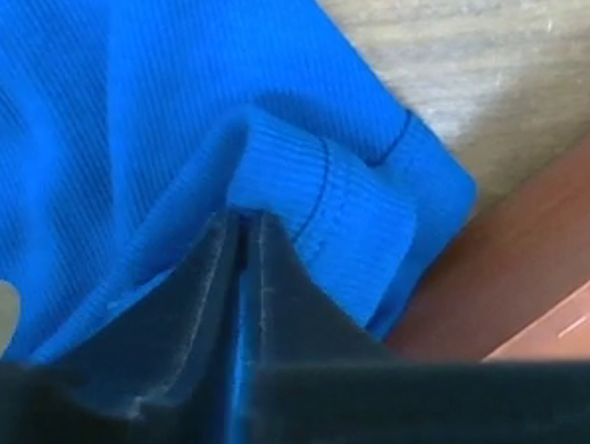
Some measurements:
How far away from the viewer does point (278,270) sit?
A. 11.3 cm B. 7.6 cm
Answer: A
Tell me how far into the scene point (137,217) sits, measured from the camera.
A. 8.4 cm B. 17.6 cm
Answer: B
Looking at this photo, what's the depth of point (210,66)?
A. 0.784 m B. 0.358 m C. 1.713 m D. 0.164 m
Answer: D
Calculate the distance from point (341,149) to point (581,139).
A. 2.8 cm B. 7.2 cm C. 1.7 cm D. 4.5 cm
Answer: B
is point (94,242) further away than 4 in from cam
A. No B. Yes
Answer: B
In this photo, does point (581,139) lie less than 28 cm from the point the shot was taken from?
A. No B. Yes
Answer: B
